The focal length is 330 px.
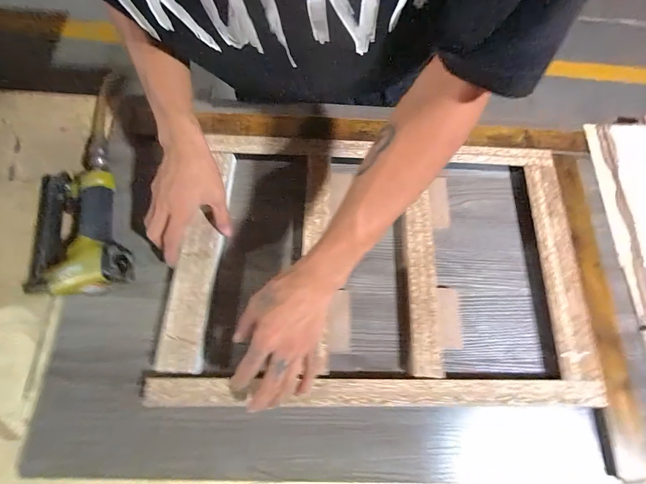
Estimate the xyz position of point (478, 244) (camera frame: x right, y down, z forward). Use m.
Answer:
(0.236, 0.004, 0.494)

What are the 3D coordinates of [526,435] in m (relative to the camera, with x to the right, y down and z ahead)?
(0.323, 0.308, 0.517)

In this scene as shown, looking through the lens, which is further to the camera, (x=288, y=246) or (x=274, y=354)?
(x=288, y=246)

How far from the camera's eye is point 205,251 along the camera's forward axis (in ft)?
1.488

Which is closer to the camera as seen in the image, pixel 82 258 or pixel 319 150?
pixel 82 258

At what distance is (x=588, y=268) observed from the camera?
47.9 cm

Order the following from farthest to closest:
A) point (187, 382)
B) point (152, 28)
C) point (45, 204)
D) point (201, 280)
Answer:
point (45, 204) > point (201, 280) > point (187, 382) > point (152, 28)

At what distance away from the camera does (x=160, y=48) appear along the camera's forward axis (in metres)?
0.372

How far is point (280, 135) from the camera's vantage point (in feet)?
1.749

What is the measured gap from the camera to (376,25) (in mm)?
255

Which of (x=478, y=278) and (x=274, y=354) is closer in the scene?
(x=274, y=354)

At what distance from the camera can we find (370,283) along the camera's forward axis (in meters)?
0.461

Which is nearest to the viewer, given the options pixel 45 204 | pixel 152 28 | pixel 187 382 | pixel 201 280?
pixel 152 28

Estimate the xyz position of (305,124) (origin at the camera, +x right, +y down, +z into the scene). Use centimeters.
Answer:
(-2.8, -19.7, 54.3)

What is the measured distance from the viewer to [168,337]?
0.415 meters

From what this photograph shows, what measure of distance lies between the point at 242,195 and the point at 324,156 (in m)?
0.143

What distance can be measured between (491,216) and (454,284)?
13.9 centimetres

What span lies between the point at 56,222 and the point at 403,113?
1.675 ft

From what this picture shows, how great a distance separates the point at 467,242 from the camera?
49.2 cm

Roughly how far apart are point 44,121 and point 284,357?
59.3 centimetres

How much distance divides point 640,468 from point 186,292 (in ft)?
1.981

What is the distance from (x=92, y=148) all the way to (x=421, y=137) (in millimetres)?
508

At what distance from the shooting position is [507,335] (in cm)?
45.1
